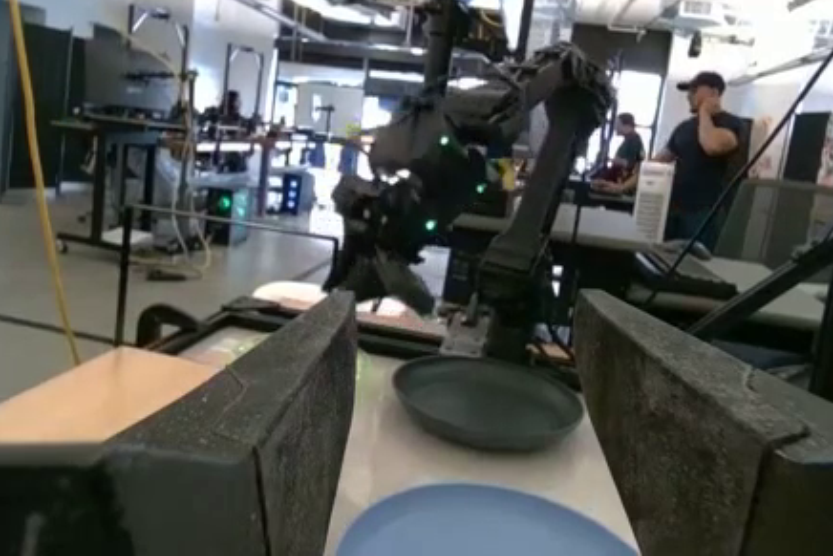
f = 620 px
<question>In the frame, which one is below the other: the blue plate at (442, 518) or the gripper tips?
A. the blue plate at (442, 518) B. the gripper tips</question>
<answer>A</answer>
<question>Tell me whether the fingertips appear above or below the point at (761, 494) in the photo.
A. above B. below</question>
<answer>A</answer>
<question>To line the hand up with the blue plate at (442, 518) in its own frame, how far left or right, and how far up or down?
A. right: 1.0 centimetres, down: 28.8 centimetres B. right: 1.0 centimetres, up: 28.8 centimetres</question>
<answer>A</answer>
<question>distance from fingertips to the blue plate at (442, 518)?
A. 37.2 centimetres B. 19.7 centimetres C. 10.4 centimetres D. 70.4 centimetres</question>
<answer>A</answer>
